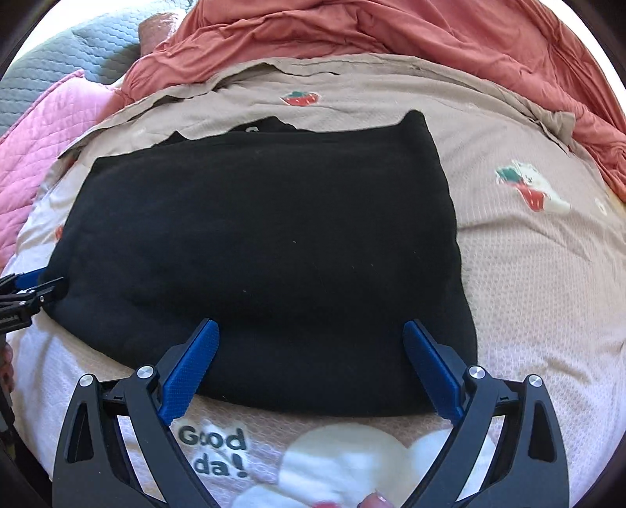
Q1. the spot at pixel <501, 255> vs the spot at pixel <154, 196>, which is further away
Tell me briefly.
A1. The spot at pixel <154, 196> is farther.

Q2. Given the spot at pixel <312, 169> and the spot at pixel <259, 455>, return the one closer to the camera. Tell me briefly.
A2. Closer: the spot at pixel <259, 455>

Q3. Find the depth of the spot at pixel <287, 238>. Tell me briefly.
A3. Close to 12.6 cm.

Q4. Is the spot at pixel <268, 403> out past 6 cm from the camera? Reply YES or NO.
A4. YES.

